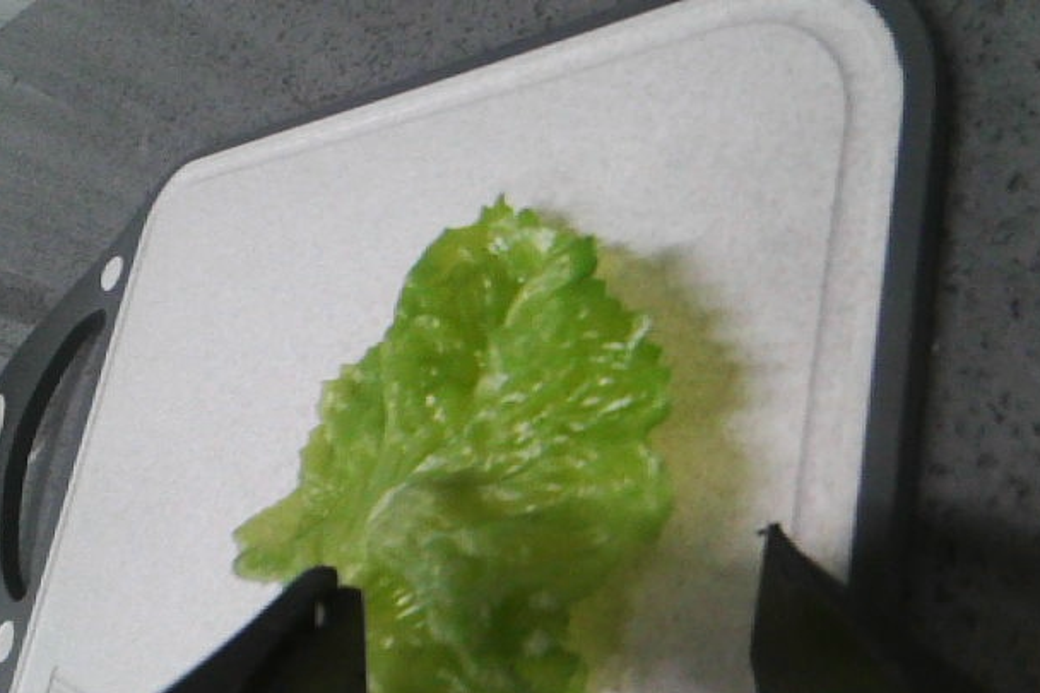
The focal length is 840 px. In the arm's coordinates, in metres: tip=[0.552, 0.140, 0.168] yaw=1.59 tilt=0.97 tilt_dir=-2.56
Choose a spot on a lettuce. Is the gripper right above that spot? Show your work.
Lettuce: pixel (483, 478)
Going straight down, the gripper lands at: (704, 647)
Error right in the picture ≈ -0.027 m
Error up in the picture ≈ 0.030 m
Picture right, in the arm's axes = (cos(yaw), sin(yaw)) = (cos(1.59), sin(1.59)) = (-0.019, 1.000)
Picture up, in the arm's axes = (-sin(yaw), cos(yaw)) = (-1.000, -0.019)
Move = error right * picture right + error up * picture up = -0.027 * (-0.019, 1.000) + 0.030 * (-1.000, -0.019) = (-0.029, -0.028) m
New position = tip + move = (0.552, 0.140) + (-0.029, -0.028) = (0.523, 0.112) m
Distance to move = sqrt((-0.029)^2 + (-0.028)^2) = 0.040 m
Lined up (within 0.02 m)? 0.040 >= 0.02, so no
